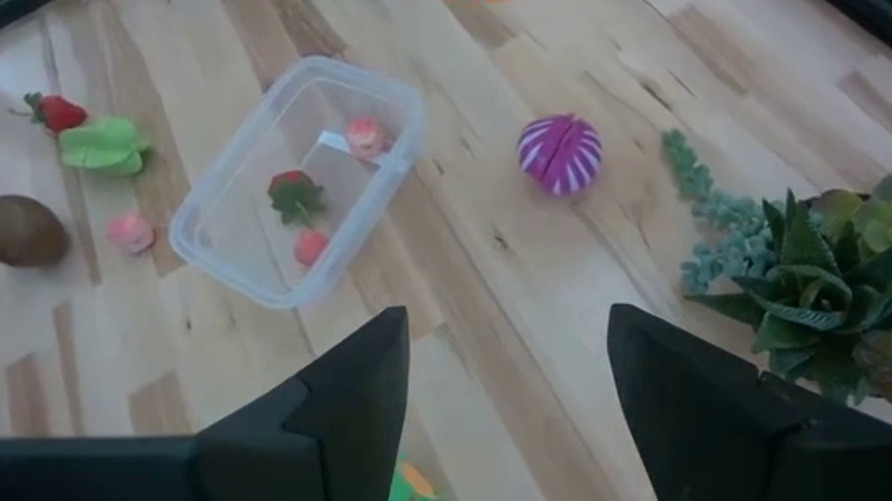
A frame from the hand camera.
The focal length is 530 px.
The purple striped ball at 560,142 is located 24.2 cm from the end effector's fingertips.
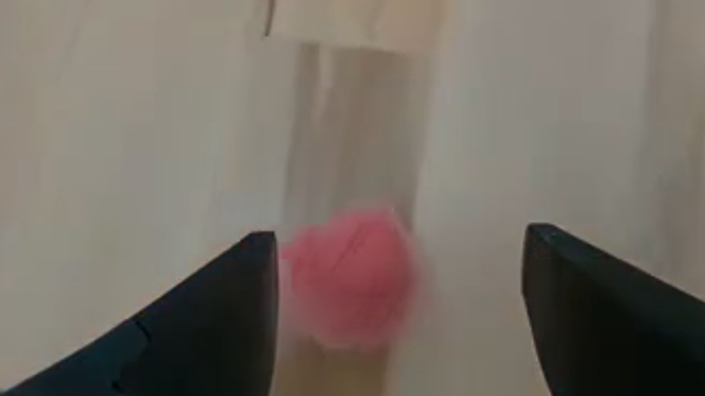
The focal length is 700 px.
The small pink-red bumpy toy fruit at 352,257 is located 3.0 cm from the end effector's fingertips.
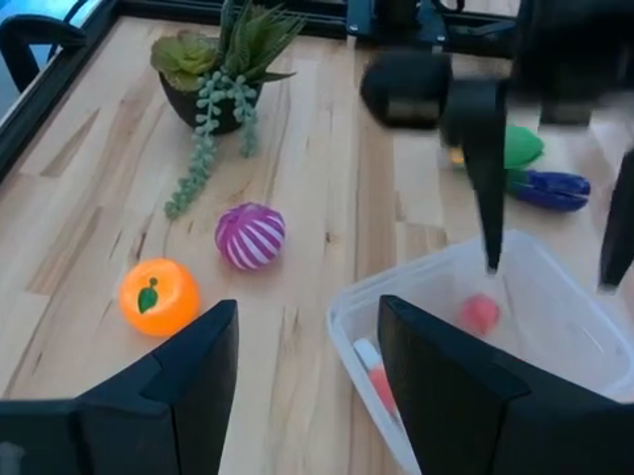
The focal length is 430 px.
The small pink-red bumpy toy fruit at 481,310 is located 25.1 cm from the end effector's fingertips.
